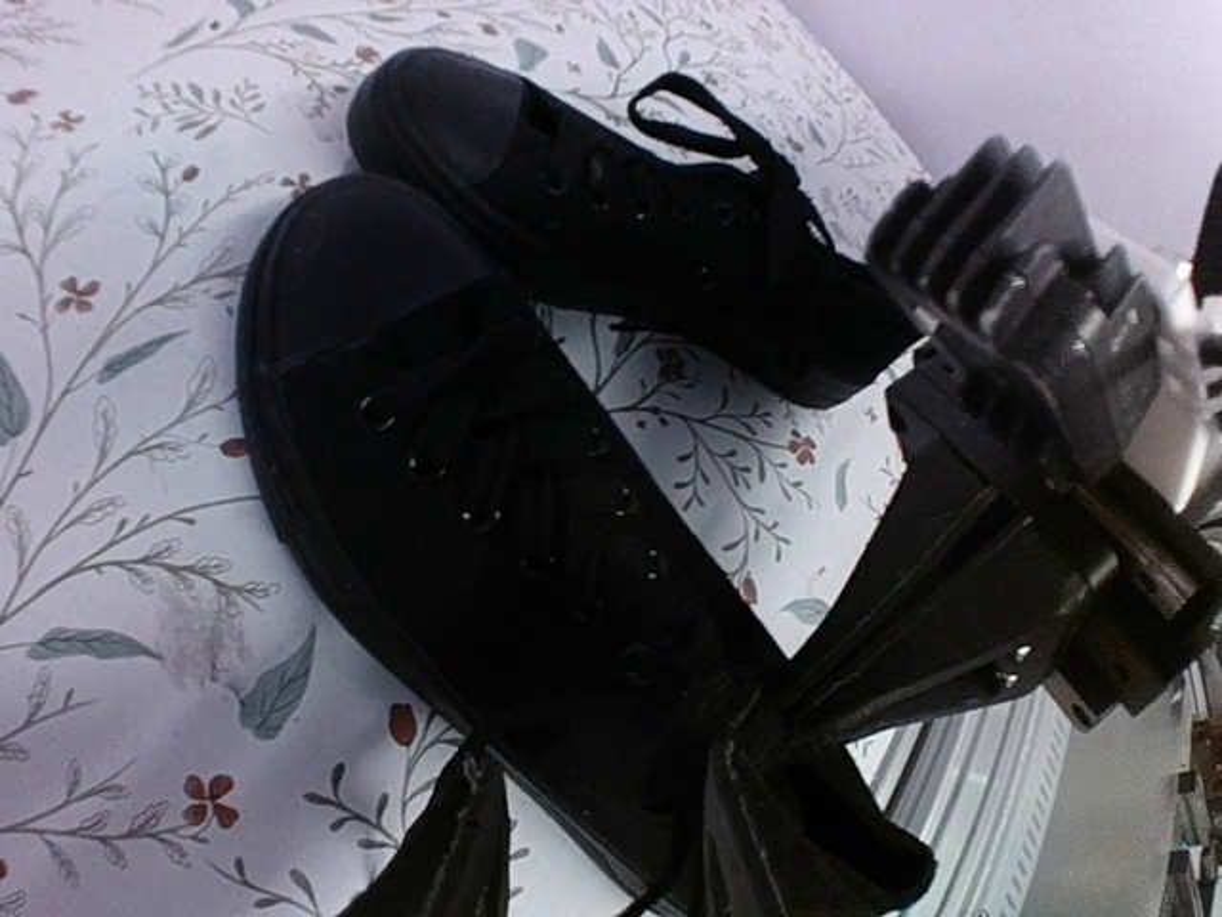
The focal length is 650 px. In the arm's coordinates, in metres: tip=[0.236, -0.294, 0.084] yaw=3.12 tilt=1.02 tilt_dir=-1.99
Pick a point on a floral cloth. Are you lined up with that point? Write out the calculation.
Floral cloth: at (210, 755)
Going straight down, the gripper lands at: (447, 762)
Error right in the image ≈ -0.061 m
Error up in the image ≈ -0.005 m
Image right, in the arm's axes = (cos(yaw), sin(yaw)) = (cos(3.12), sin(3.12)) = (-1.000, 0.022)
Image up, in the arm's axes = (-sin(yaw), cos(yaw)) = (-0.022, -1.000)
Move = error right × image right + error up × image up = -0.061 × (-1.000, 0.022) + (-0.005) × (-0.022, -1.000) = (0.061, 0.004) m
Target = tip + move = (0.236, -0.294) + (0.061, 0.004) = (0.297, -0.290) m
Length of the move = √(0.061² + 0.004²) = 0.061 m
Lined up (within 0.02 m)? 0.061 ≥ 0.02, so no
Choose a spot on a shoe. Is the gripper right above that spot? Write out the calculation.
Shoe: at (701, 253)
Going straight down, the gripper lands at: (447, 762)
Error right in the image ≈ 0.060 m
Error up in the image ≈ 0.161 m
Image right, in the arm's axes = (cos(yaw), sin(yaw)) = (cos(3.12), sin(3.12)) = (-1.000, 0.022)
Image up, in the arm's axes = (-sin(yaw), cos(yaw)) = (-0.022, -1.000)
Move = error right × image right + error up × image up = 0.060 × (-1.000, 0.022) + 0.161 × (-0.022, -1.000) = (-0.064, -0.160) m
Target = tip + move = (0.236, -0.294) + (-0.064, -0.160) = (0.172, -0.454) m
Length of the move = √((-0.064)² + (-0.160)²) = 0.172 m
Lined up (within 0.02 m)? 0.172 ≥ 0.02, so no
